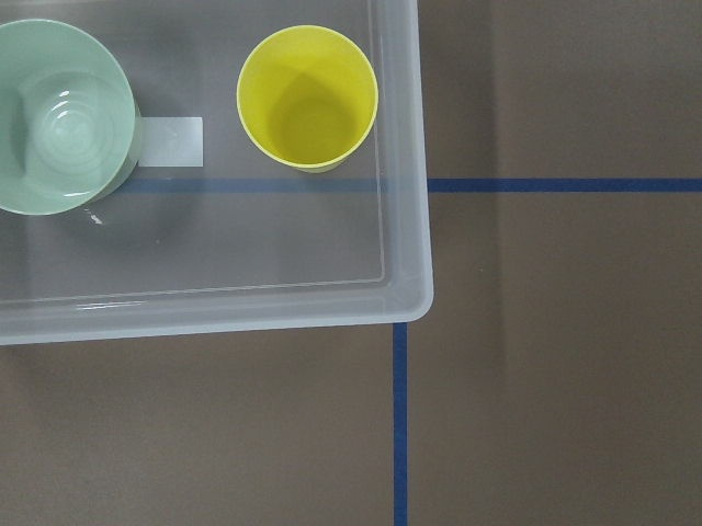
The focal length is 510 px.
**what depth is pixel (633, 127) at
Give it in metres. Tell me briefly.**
0.364m, roughly.

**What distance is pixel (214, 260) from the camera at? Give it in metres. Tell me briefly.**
Around 0.358m.

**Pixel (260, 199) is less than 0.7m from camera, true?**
Yes

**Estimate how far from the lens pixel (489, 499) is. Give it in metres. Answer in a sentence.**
That's 0.367m.

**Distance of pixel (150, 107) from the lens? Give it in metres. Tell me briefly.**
0.355m from the camera.

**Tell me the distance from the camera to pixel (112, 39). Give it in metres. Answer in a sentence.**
It's 0.354m away.

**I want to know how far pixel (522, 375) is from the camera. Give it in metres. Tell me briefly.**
Looks like 0.366m.

